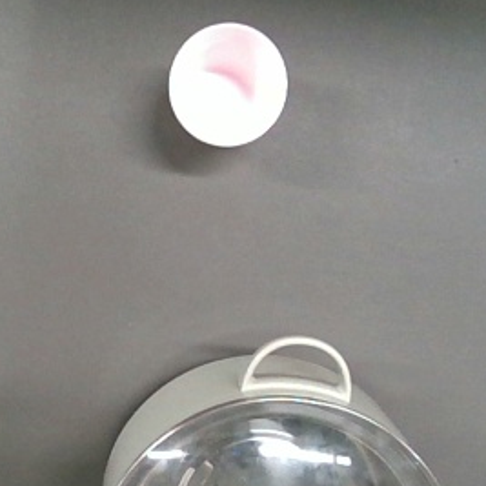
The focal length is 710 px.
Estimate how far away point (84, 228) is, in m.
0.554
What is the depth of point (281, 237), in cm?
55.5
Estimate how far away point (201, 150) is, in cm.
54.3
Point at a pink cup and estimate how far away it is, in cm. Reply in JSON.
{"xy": [226, 84], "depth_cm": 52.9}
